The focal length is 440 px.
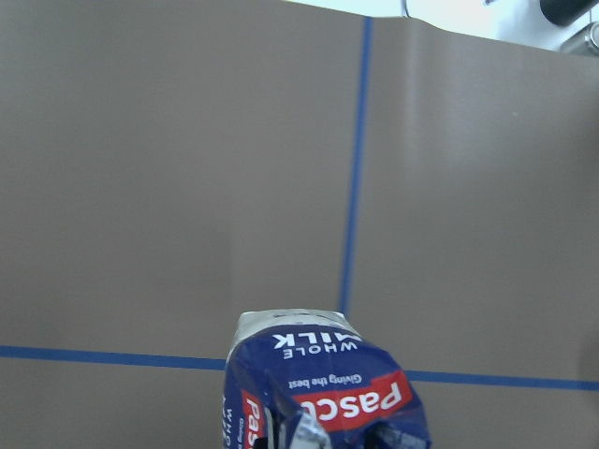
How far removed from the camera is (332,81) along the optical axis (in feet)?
1.645

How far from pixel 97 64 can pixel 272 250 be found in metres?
0.269

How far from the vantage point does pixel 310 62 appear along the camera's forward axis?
50.0 cm

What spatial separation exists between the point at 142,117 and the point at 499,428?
0.504 metres

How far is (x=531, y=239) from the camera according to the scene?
0.511 m

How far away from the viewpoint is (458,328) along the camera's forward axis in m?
0.477

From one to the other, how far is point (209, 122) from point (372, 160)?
0.186m

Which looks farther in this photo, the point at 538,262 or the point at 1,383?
the point at 538,262

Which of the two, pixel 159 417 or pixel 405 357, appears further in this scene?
pixel 405 357

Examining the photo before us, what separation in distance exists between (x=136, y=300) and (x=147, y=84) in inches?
8.93

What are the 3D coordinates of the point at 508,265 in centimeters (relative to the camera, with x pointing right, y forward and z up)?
(24.0, 50.0, -4.4)

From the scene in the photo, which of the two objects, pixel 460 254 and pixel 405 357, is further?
pixel 460 254

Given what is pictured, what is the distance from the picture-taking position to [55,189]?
0.430m

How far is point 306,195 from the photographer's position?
473 mm

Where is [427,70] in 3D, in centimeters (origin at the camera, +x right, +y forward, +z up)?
(15.4, 52.5, 18.9)

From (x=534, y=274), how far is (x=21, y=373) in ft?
1.785

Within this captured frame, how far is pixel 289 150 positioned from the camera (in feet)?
1.568

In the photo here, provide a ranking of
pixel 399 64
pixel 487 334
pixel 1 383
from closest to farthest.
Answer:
pixel 1 383
pixel 487 334
pixel 399 64

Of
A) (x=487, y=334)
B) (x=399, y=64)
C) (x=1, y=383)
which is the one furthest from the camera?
(x=399, y=64)

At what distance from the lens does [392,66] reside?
0.518 metres

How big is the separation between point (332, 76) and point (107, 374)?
0.394 m

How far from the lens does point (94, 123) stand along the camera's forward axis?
0.447m

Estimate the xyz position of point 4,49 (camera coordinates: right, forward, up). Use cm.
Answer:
(-30.4, 44.4, 18.3)
